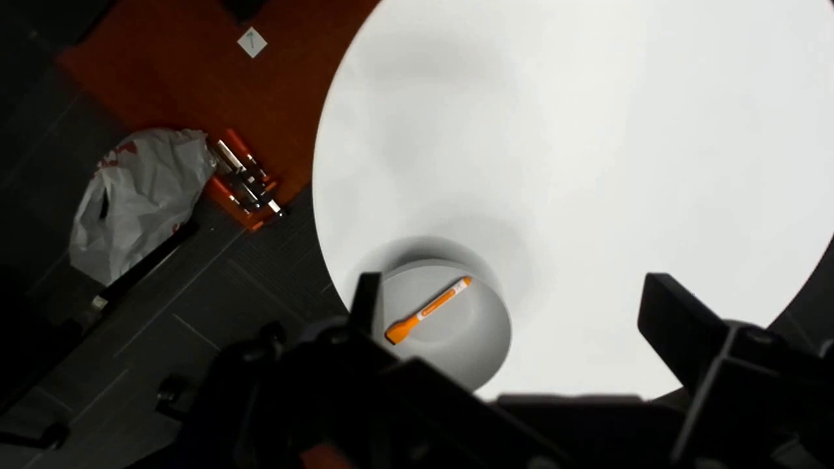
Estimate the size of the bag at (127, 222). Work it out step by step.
Actual size ≈ 39.9 cm
Edges: (97, 281), (175, 130)
Size in pixels = √((175 - 97)² + (281 - 130)²) = 170 px
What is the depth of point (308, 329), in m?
1.504
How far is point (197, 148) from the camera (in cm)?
118.9
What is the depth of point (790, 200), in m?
0.545
